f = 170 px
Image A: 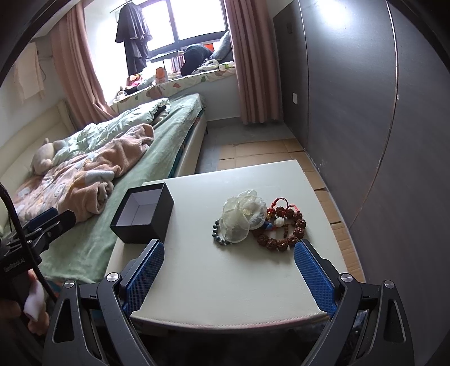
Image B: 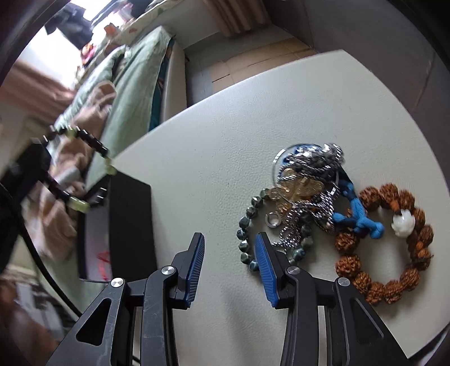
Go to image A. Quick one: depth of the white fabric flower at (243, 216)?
Approximately 10.9 inches.
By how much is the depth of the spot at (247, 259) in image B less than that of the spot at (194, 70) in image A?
55.3 inches.
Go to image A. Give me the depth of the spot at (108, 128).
Approximately 33.9 inches.
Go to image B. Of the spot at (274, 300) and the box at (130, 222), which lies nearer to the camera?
The spot at (274, 300).
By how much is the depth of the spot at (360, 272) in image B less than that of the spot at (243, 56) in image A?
42.7 inches.
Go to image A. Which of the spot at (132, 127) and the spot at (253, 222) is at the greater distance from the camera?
The spot at (132, 127).
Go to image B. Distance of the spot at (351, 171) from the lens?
Approximately 4.3 inches.
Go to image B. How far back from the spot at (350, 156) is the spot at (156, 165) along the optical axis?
Approximately 3.6 inches.
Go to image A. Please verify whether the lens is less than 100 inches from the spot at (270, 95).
Yes.
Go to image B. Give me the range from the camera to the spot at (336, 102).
Approximately 5.0 inches.
